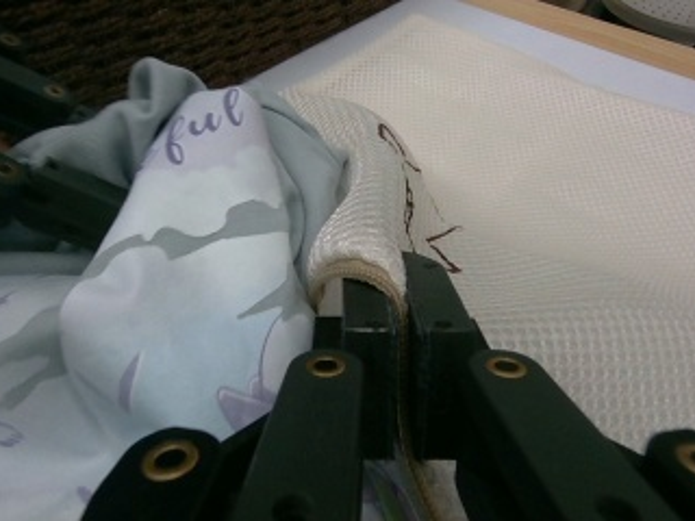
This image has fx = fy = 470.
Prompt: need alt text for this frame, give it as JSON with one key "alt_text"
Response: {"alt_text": "Black gripper fingers at the edge of a white mesh fabric, with a pale printed cloth with grey and purple details beside it"}

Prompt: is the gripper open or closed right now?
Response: It looks closed, with the fingertips pinching the edge of the white mesh fabric.

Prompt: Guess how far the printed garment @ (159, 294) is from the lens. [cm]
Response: about 9.7 cm

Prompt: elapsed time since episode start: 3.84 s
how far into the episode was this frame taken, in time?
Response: 3.84 s in

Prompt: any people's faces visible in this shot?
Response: No, there are no faces in view.

